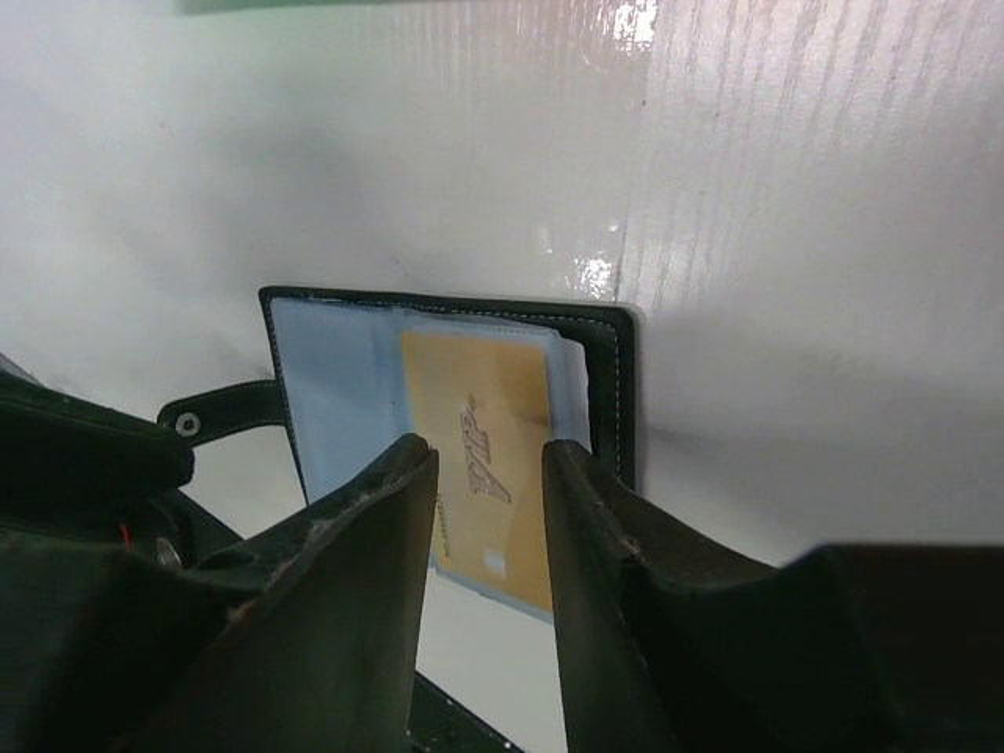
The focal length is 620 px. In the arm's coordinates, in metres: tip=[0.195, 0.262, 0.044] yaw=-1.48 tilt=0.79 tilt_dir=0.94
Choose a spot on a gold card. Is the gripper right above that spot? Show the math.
Gold card: at (476, 388)
Where the gripper would land: (542, 414)
Offset right in the image ≈ -0.023 m
Offset up in the image ≈ 0.001 m
Image right, in the arm's axes = (cos(yaw), sin(yaw)) = (cos(-1.48), sin(-1.48)) = (0.091, -0.996)
Image up, in the arm's axes = (-sin(yaw), cos(yaw)) = (0.996, 0.091)
Move = offset right × image right + offset up × image up = -0.023 × (0.091, -0.996) + 0.001 × (0.996, 0.091) = (-0.001, 0.023) m
Goal = tip + move = (0.195, 0.262) + (-0.001, 0.023) = (0.194, 0.285) m
Length of the move = √((-0.001)² + 0.023²) = 0.023 m
Lined up (within 0.02 m)? 0.023 ≥ 0.02, so no
